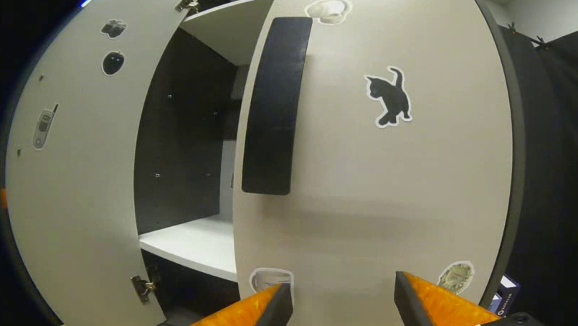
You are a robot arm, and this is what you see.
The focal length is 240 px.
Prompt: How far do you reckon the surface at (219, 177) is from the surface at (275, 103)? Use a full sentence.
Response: The Euclidean distance from the surface at (219, 177) to the surface at (275, 103) measures 502 mm.

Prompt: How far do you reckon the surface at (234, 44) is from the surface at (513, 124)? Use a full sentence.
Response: The Euclidean distance from the surface at (234, 44) to the surface at (513, 124) measures 550 mm.

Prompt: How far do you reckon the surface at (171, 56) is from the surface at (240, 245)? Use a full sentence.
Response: The Euclidean distance from the surface at (171, 56) to the surface at (240, 245) measures 403 mm.

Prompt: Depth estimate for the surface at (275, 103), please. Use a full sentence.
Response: The surface at (275, 103) is at a depth of 150 mm.

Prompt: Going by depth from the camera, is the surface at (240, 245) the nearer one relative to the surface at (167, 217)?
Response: yep

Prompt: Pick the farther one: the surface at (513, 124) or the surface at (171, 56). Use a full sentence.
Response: Of the surface at (513, 124) and the surface at (171, 56), the one sitting further away is the surface at (171, 56).

